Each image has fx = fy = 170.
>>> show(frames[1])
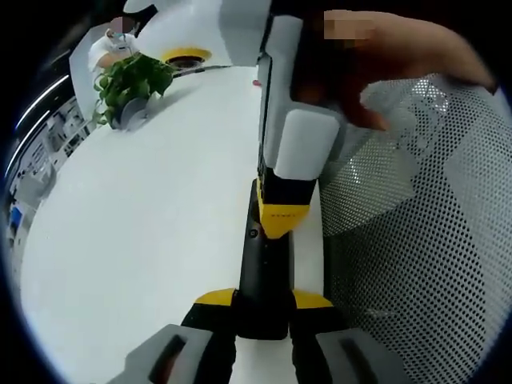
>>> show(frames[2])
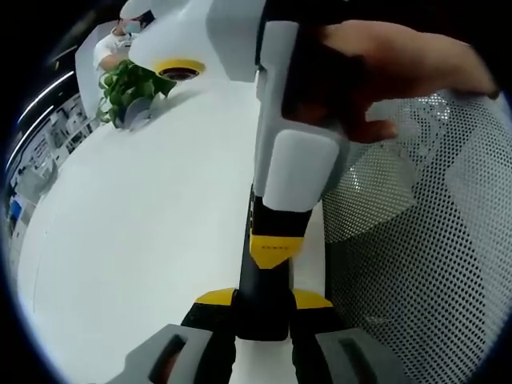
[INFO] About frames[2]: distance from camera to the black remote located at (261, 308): 3.8in.
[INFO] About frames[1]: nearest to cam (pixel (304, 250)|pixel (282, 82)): Pixel (282, 82).
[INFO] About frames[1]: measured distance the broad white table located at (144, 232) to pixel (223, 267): 4.1in.
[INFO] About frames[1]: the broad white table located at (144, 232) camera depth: 6.1in.
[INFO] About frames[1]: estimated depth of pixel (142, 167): 8.7in.
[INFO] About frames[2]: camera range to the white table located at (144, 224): 6.3in.
